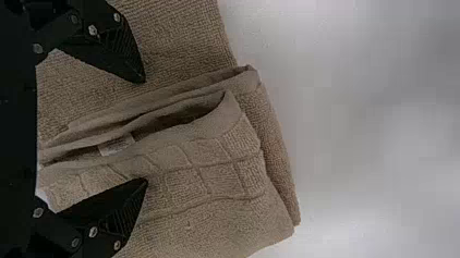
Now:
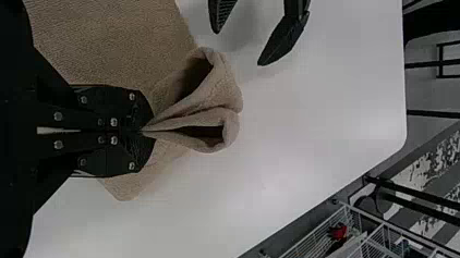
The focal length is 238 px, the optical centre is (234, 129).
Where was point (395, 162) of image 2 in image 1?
out of view
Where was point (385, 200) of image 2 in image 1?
out of view
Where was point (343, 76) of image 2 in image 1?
out of view
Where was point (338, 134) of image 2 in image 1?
out of view
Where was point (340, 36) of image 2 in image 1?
out of view
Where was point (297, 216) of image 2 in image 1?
out of view
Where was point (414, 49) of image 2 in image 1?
out of view
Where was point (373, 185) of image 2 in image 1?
out of view
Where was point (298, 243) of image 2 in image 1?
out of view
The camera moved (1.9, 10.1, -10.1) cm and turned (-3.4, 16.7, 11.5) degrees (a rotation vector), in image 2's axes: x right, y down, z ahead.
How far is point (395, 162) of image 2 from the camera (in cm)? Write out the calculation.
Match in image 1: out of view, so can't triangulate
Depth by eye ≈ 219.2 cm
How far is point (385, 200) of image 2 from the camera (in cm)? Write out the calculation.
Match in image 1: out of view, so can't triangulate
Depth by eye ≈ 208.2 cm
